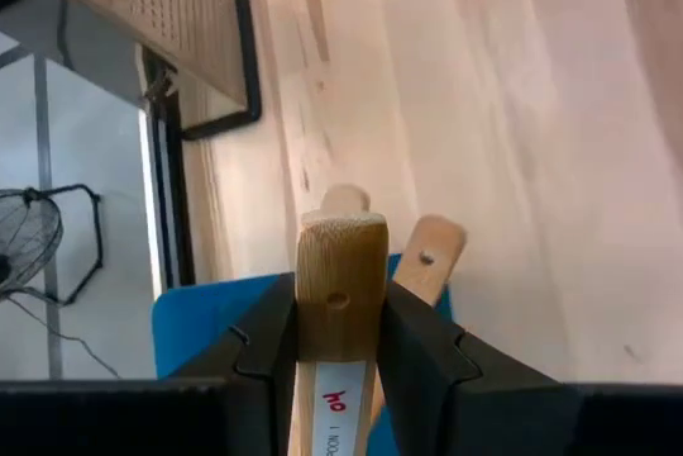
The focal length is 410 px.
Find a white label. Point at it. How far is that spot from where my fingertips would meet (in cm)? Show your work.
Where the fingertips would meet: at (340, 303), depth ≈ 11.0 cm
White label: at (340, 375), depth ≈ 9.5 cm
Ahead = object depth − fingertip depth = 9.5 − 11.0 = -1.5 cm
Right of the fingertips ≈ -0.1 cm
Down from the fingertips ≈ 1.4 cm
Straight-line distance = √(ahead² + right² + down²) = √((-1.5)² + (-0.1)² + 1.4²) = 2.1 cm
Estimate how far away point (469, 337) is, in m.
0.07
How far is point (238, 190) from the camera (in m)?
0.33
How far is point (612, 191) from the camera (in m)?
0.23
